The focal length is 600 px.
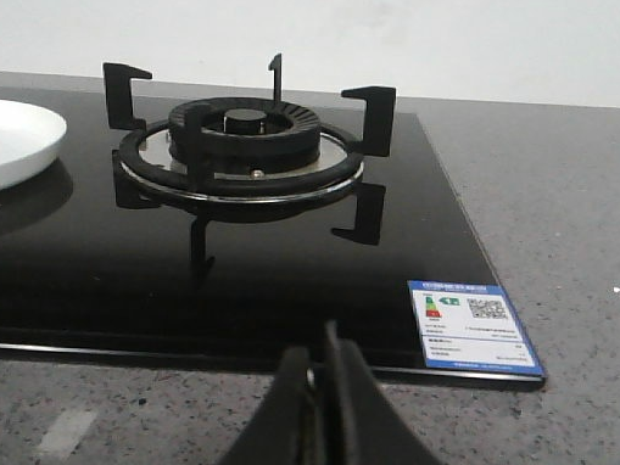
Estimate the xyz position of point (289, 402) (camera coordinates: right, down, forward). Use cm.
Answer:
(-0.3, 2.6, 9.2)

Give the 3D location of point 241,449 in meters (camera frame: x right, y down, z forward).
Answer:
(-0.009, 0.028, 0.079)

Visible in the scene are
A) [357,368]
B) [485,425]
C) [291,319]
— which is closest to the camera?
[357,368]

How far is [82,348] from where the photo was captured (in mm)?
239

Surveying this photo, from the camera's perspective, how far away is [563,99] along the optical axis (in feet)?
2.360

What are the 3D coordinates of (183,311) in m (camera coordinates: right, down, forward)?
(-0.056, 0.035, 0.265)

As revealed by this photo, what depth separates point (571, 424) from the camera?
22.4 centimetres

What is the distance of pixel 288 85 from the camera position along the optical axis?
27.96 inches

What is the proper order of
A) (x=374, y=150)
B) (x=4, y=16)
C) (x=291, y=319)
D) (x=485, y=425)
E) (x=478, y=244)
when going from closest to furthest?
(x=485, y=425)
(x=291, y=319)
(x=478, y=244)
(x=374, y=150)
(x=4, y=16)

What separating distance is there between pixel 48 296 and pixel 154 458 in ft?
0.355

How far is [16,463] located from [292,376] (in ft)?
0.449

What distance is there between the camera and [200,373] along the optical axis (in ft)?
0.776

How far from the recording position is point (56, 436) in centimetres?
20.3

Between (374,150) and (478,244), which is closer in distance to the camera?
(478,244)

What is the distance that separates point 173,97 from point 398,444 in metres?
0.604

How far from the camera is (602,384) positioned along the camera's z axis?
247 millimetres

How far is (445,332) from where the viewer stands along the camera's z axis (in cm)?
25.9

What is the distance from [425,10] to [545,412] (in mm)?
547

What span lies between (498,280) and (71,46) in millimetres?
582

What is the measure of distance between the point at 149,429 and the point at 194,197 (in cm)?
19.0

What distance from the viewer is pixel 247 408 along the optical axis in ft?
0.722

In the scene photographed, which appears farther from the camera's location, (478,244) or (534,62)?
(534,62)

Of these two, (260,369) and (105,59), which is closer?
(260,369)
